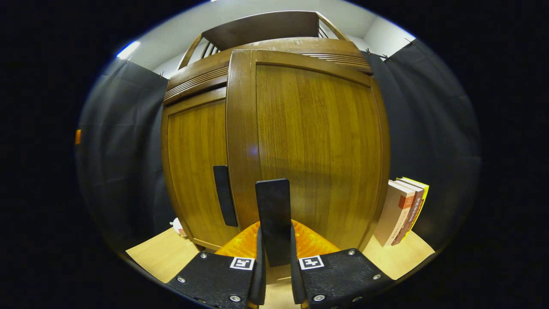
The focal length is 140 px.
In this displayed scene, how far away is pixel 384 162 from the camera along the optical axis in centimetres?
20.8

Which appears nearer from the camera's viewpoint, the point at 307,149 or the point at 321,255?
the point at 321,255

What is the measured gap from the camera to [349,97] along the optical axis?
18.6cm

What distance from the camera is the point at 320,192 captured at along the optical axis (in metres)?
0.193

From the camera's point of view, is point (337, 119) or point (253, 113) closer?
point (253, 113)

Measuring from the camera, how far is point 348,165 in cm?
19.8

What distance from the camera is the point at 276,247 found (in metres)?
0.106

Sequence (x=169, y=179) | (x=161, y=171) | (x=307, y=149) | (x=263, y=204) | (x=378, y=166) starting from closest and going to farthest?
1. (x=263, y=204)
2. (x=307, y=149)
3. (x=378, y=166)
4. (x=169, y=179)
5. (x=161, y=171)

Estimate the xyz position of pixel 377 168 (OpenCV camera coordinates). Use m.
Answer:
(0.196, 0.023, 0.209)

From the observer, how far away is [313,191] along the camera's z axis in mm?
190

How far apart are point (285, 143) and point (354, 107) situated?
143 millimetres

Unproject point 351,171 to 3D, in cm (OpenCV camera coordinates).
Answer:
(12.6, 2.5, 20.0)

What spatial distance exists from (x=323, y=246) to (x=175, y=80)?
1.687 feet

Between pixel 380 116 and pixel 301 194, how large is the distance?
22.8 cm

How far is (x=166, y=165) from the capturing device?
0.305m

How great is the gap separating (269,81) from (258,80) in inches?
0.59

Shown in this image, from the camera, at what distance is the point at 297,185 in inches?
7.24

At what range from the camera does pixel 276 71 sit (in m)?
0.161

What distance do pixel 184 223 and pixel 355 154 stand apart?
0.508 meters

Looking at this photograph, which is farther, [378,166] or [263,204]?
[378,166]

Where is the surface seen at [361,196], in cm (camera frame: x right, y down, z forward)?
(16.3, 8.4, 21.1)

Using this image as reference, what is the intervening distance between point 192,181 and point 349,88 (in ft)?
1.336

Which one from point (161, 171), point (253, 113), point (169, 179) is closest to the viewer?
point (253, 113)
